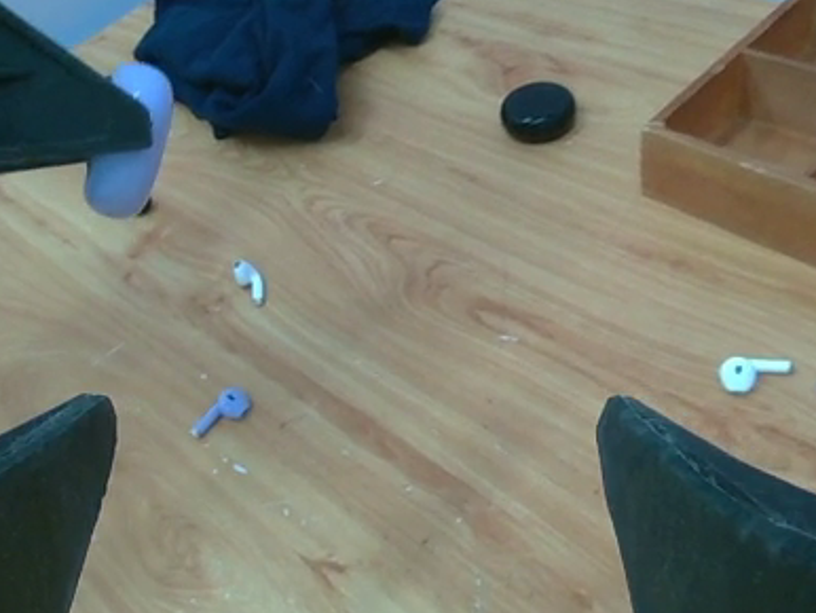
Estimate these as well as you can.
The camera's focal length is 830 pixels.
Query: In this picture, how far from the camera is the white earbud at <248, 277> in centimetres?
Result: Approx. 49.8 cm
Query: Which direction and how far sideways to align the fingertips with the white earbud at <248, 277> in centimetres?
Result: 7.9 cm to the left
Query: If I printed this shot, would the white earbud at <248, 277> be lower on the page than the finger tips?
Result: No
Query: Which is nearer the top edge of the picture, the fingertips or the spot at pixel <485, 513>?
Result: The fingertips
